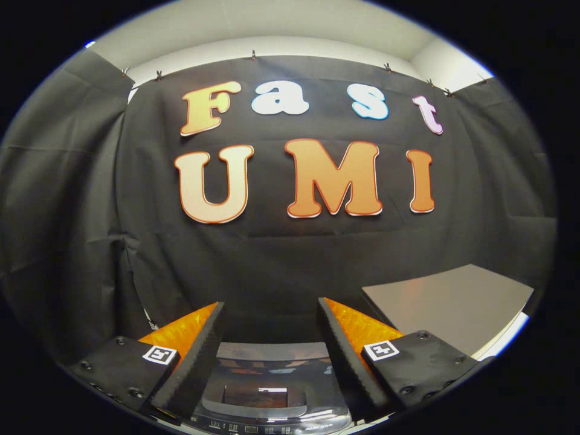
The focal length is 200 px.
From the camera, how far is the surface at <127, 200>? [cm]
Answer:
63.9 centimetres.
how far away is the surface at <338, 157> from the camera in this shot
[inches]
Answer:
28.6 inches.
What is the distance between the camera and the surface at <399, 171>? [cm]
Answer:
74.0 centimetres.
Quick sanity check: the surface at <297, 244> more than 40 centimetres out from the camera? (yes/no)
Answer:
Yes.
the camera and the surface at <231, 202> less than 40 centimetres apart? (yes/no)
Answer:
No.
